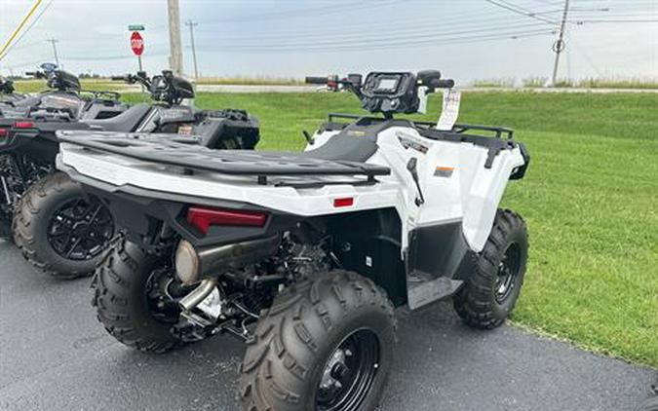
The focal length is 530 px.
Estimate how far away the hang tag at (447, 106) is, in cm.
345.3
